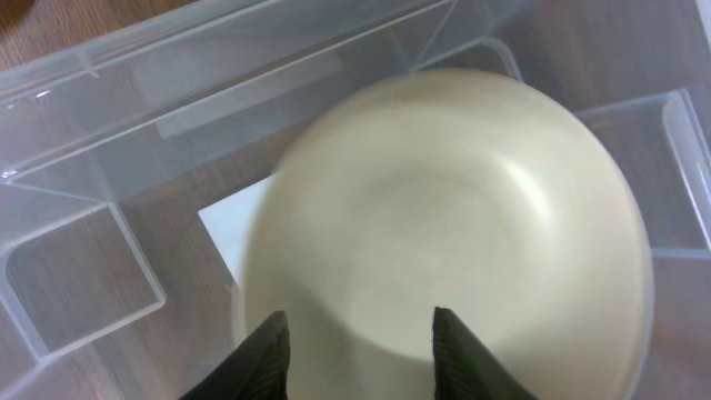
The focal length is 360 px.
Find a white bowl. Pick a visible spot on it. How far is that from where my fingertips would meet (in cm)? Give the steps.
Where the fingertips would meet: at (351, 331), depth ≈ 9.5 cm
White bowl: at (450, 201), depth ≈ 22.5 cm
Ahead = object depth - fingertip depth = 22.5 - 9.5 = 13.0 cm
Right of the fingertips ≈ 6.2 cm
Down from the fingertips ≈ -3.3 cm
Total distance = sqrt(ahead^2 + right^2 + down^2) = sqrt(13.0^2 + 6.2^2 + (-3.3)^2) = 14.8 cm
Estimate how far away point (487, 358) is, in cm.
6.8
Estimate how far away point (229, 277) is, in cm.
23.0
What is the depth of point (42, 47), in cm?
21.1
